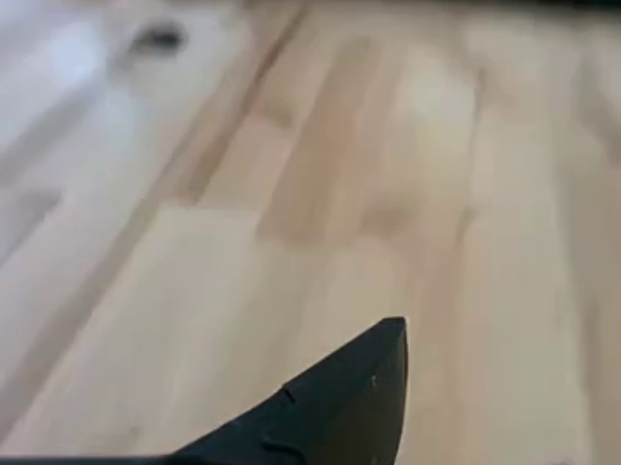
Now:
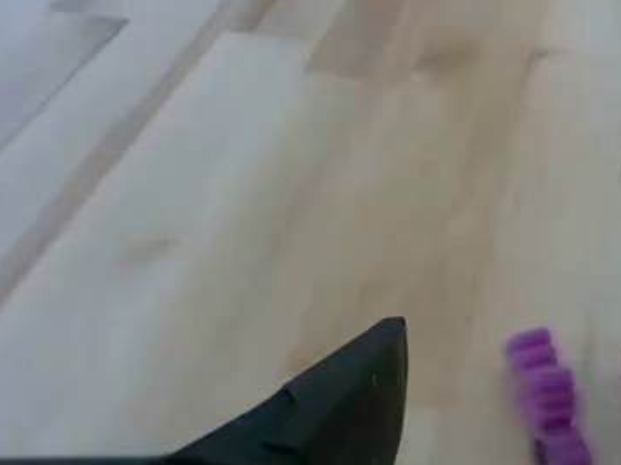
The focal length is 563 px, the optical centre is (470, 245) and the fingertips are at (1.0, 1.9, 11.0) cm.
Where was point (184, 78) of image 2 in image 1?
[132, 251]
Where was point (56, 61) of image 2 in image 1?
out of view
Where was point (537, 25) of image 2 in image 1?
[465, 185]
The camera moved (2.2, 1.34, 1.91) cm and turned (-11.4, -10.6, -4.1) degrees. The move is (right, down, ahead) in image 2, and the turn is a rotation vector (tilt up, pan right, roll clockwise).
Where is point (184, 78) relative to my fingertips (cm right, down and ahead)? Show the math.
In image 1: (132, 251)
Lens distortion: small
Without the rotation = (132, 251) rotated by (11.4, 10.6, 4.1) degrees = (260, 123)
Disparity in x = 260 - 184 = 76 px
Pixels from centre = 260 - 470 = -210 px
Depth = (focal length * move right - pixels from centre * move ahead) / disparity = (563 * 2.2 - (-210) * 1.91) / 76 = (1238.6 - (-401.1)) / 76 = 1639.7 / 76 = 21.6 cm
Right of the camera: about -11.1 cm
Down from the camera: about -6.5 cm
From the fingertips = (right, down, depth) - fingertips = (-11.1, -6.5, 21.6) - (1.0, 1.9, 11.0) = (-12.1, -8.4, 10.6) cm
Between the fingers? no
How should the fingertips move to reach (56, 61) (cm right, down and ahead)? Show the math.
In image 1: out of view, so can't triangulate
Depth by eye: about 22.6 cm
Right of the camera: about -16.9 cm
Down from the camera: about -7.5 cm
From the fingertips = (right, down, depth) - fingertips = (-16.9, -7.5, 22.6) - (1.0, 1.9, 11.0) = (-17.9, -9.4, 11.6) cm
Between the fingers? no
